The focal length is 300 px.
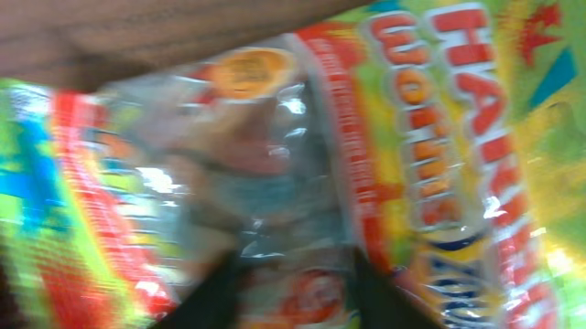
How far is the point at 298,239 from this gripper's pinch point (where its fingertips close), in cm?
1.1

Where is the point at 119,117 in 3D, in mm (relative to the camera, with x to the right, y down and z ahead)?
(-56, -15, 96)

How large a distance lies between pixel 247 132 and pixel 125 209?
4.8 cm

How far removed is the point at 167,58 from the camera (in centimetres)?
10.4

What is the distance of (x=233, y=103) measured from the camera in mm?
94

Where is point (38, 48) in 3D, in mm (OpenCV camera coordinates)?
(-88, -40, 103)

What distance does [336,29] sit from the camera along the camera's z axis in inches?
3.71

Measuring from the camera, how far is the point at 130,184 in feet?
0.315

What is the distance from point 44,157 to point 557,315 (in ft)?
0.589

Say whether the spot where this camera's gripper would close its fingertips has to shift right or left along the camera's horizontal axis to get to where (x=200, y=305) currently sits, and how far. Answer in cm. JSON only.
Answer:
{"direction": "left", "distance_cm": 2.1}

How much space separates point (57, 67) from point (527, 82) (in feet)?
0.525

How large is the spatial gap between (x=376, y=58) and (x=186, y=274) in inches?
3.68

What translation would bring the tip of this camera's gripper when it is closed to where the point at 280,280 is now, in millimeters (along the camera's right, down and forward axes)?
(-3, 3, 1)

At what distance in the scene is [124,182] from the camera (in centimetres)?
9.6

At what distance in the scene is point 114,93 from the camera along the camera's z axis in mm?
97

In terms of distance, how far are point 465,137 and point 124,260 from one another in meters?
0.120

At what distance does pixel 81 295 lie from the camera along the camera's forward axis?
104 millimetres

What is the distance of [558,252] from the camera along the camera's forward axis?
98 mm

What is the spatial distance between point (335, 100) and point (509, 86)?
5.7cm

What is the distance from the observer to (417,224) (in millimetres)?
94

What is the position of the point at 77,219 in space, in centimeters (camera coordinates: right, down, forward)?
(-7.3, 2.0, 10.2)
